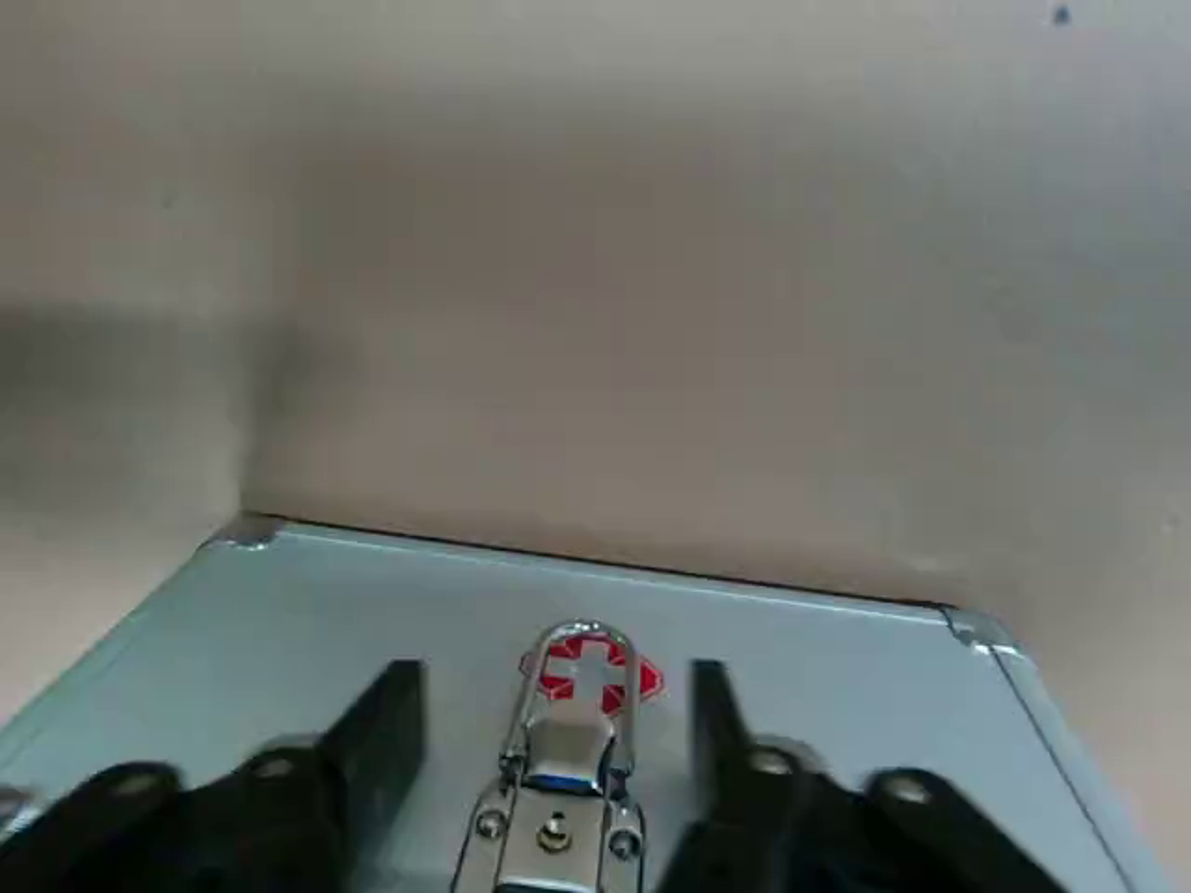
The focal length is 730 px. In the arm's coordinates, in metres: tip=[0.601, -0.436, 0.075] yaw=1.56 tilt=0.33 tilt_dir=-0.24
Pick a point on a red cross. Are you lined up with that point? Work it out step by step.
Red cross: at (587, 678)
Spot straight below the gripper: (560, 690)
Error right in the image ≈ 0.004 m
Error up in the image ≈ -0.006 m
Image right, in the arm's axes = (cos(yaw), sin(yaw)) = (cos(1.56), sin(1.56)) = (0.011, 1.000)
Image up, in the arm's axes = (-sin(yaw), cos(yaw)) = (-1.000, 0.011)
Move = error right × image right + error up × image up = 0.004 × (0.011, 1.000) + (-0.006) × (-1.000, 0.011) = (0.006, 0.004) m
Goal = tip + move = (0.601, -0.436) + (0.006, 0.004) = (0.607, -0.432) m
Distance to move = √(0.006² + 0.004²) = 0.007 m
Lined up (within 0.02 m)? 0.007 < 0.02, so yes
